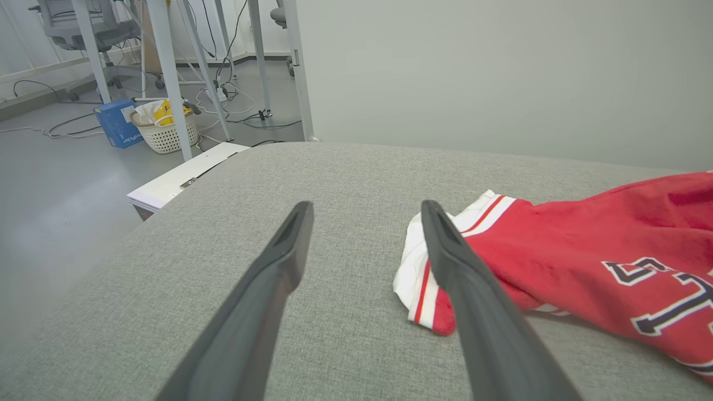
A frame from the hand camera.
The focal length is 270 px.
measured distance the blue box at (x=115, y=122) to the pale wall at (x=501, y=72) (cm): 163
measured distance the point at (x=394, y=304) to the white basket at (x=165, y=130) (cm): 141
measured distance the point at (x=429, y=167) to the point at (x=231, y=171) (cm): 28
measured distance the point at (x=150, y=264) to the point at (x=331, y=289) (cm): 18
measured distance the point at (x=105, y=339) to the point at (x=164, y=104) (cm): 147
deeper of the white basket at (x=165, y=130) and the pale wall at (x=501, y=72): white basket
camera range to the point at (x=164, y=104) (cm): 132
